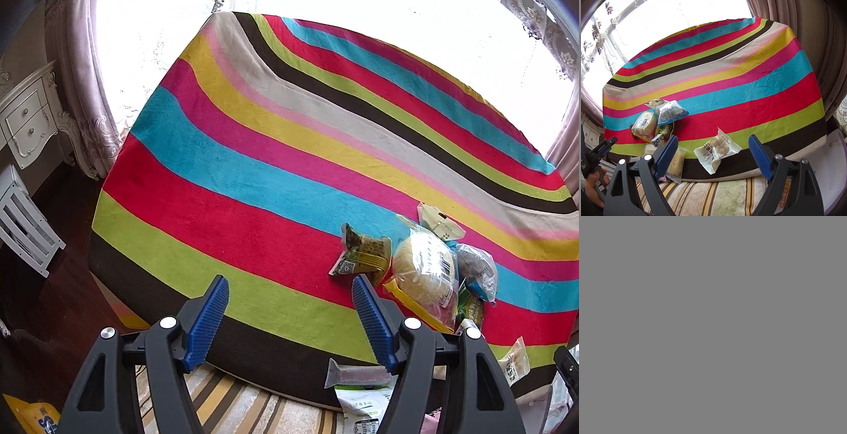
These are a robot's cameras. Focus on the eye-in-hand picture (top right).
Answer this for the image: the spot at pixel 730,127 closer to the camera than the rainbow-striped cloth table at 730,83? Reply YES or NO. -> YES
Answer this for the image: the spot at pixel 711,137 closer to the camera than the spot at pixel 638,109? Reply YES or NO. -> YES
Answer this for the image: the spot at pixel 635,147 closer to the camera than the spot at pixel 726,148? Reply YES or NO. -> NO
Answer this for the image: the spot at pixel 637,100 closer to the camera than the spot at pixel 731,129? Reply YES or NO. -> NO
